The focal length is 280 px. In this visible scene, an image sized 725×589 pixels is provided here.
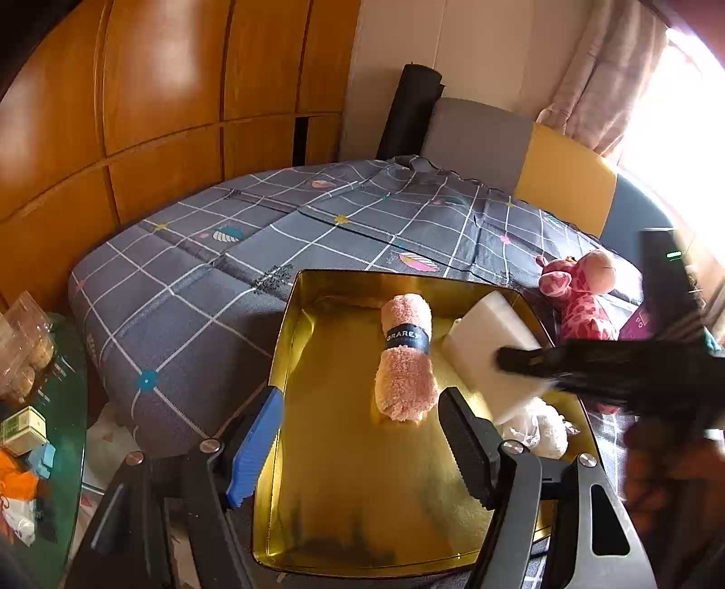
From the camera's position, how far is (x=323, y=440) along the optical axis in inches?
8.38

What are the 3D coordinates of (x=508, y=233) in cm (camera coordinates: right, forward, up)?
(36.3, 58.8, 20.1)

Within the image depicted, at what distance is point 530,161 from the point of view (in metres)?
0.739

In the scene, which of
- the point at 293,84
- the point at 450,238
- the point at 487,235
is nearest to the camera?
the point at 450,238

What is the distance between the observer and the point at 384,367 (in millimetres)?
234

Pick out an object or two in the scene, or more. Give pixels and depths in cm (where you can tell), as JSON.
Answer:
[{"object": "rolled pink towel", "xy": [403, 363], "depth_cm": 22.9}, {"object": "gold tray", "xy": [290, 345]}, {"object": "bed", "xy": [190, 290], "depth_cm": 31.8}]

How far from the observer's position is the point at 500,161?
2.591 feet

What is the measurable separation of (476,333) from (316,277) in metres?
0.179

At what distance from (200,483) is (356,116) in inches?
59.63

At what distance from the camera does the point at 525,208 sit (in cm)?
67.3

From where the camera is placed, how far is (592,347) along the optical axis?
0.322 feet

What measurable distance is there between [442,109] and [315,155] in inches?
23.57

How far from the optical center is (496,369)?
187 mm

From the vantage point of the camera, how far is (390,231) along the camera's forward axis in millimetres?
494

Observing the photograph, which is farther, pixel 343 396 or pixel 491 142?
pixel 491 142

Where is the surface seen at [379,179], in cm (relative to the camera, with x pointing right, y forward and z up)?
(5.7, 73.4, 39.5)

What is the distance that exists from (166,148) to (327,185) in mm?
472

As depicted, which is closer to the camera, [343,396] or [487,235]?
[343,396]
